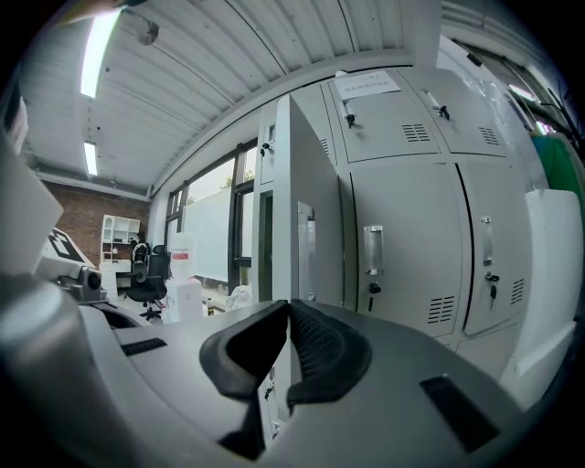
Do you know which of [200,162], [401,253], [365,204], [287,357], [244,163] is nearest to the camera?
[287,357]

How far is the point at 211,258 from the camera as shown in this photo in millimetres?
1757

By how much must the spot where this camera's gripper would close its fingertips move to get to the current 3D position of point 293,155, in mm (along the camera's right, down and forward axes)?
(11, -127, 18)

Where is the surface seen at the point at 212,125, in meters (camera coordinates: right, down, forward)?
(-1.024, -1.412, 1.420)

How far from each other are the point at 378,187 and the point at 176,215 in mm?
3395

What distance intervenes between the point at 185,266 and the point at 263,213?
1.275 m

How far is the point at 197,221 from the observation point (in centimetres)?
202.9

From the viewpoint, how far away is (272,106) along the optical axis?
49.3 centimetres

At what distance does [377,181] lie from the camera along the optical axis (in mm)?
291

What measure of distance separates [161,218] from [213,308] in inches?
110.77

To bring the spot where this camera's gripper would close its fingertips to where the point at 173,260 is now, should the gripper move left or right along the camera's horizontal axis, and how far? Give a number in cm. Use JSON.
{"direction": "left", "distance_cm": 118.1}

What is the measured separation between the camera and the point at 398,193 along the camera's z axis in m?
0.264

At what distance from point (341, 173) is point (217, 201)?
191.6 cm

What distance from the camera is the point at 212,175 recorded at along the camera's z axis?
6.656 ft

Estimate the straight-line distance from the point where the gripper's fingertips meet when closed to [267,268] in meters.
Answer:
0.365

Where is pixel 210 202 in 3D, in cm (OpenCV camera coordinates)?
(-119.5, -44.9, 190.1)

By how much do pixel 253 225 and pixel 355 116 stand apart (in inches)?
18.80

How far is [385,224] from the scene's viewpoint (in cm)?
27.4

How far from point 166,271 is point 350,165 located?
262.2 cm

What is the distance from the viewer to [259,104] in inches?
45.68

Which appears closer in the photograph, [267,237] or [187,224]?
[267,237]

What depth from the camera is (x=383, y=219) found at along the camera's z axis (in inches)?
10.90

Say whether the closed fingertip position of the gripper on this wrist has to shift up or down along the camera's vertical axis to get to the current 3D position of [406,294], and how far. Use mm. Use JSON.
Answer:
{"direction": "down", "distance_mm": 84}

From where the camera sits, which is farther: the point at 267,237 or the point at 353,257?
the point at 267,237

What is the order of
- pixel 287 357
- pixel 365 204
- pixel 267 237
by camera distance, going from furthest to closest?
pixel 267 237, pixel 365 204, pixel 287 357

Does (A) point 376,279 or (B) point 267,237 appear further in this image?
(B) point 267,237

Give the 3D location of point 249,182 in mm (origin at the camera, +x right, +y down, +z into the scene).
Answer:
(-446, -558, 1467)
